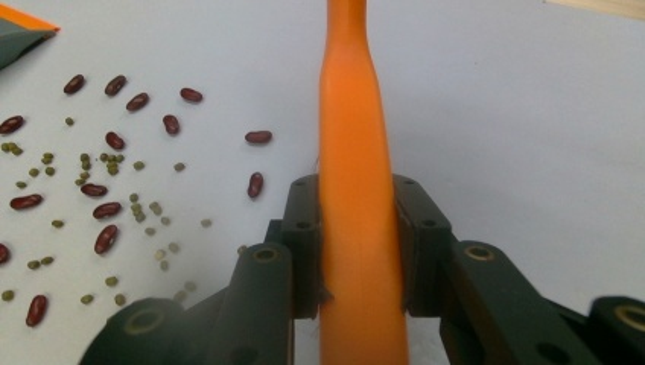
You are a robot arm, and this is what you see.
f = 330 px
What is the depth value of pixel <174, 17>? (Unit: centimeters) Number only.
26.5
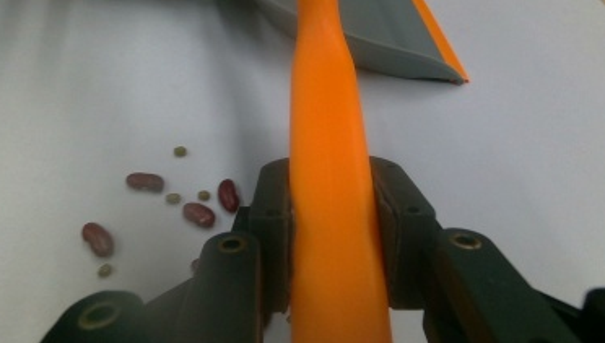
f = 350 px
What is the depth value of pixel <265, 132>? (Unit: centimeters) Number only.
18.1
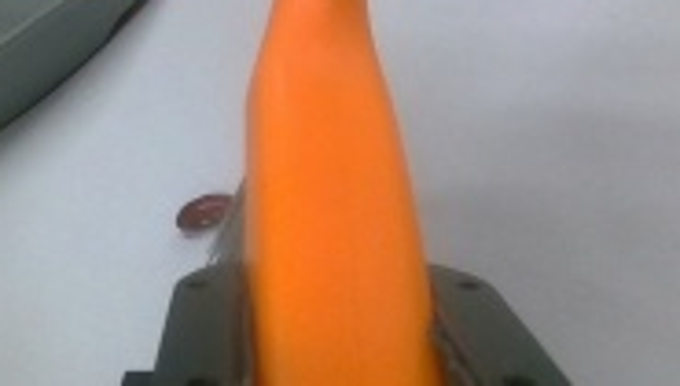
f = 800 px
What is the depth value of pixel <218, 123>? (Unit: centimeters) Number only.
22.1
